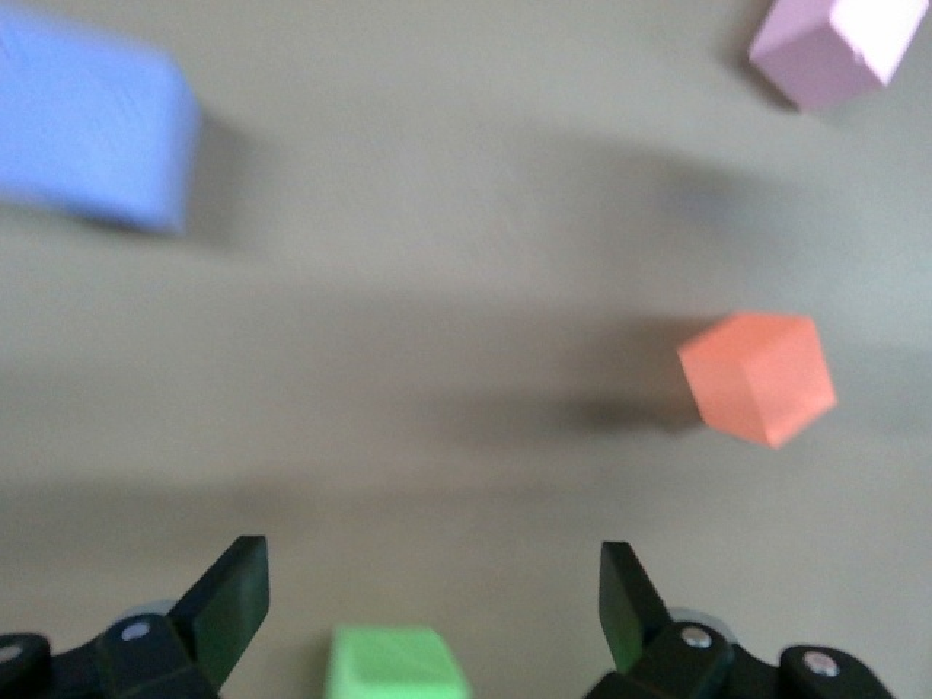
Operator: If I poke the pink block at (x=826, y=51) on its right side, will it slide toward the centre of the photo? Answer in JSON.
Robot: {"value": "yes"}
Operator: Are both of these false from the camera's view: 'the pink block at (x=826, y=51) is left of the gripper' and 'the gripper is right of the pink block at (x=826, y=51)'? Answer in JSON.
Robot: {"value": "yes"}
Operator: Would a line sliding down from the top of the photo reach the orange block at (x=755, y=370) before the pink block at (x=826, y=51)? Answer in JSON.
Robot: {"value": "no"}
